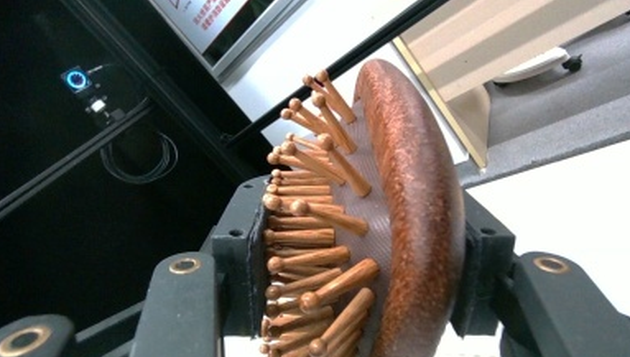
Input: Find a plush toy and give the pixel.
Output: I can't answer that: there isn't a plush toy in the photo.
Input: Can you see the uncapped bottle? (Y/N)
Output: N
Input: Find a wooden hairbrush. Give the pixel, then the depth in cm.
Output: (395,232), 6.9cm
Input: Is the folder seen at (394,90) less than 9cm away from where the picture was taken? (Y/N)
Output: I don't see any folder in this image.
Input: Tell me how far into the scene point (372,268) sits, measured from the camera. (Unit: cm)
Output: 8.1cm
